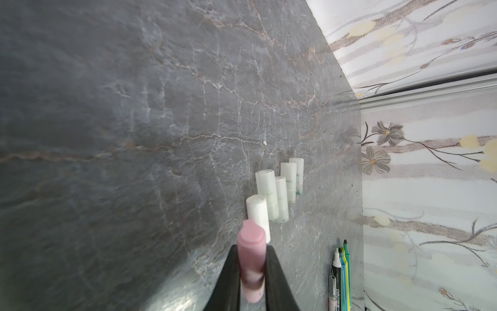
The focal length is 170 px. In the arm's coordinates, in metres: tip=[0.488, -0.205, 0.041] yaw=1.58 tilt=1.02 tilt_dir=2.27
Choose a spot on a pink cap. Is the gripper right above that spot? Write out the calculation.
Pink cap: at (251, 260)
Where the gripper would land: (219, 242)
Offset right in the image ≈ -0.016 m, after correcting for the viewing angle (in raw pixels, the point is right of the landing spot)
Offset up in the image ≈ 0.006 m, after correcting for the viewing angle (in raw pixels, the point is below the landing spot)
Image right, in the arm's axes = (cos(yaw), sin(yaw)) = (cos(1.58), sin(1.58)) = (-0.009, 1.000)
Image up, in the arm's axes = (-sin(yaw), cos(yaw)) = (-1.000, -0.009)
Move = offset right × image right + offset up × image up = -0.016 × (-0.009, 1.000) + 0.006 × (-1.000, -0.009) = (-0.006, -0.016) m
Goal = tip + move = (0.488, -0.205) + (-0.006, -0.016) = (0.482, -0.221) m
Distance to move = √((-0.006)² + (-0.016)²) = 0.017 m
Lined up (within 0.02 m)? 0.017 < 0.02, so yes
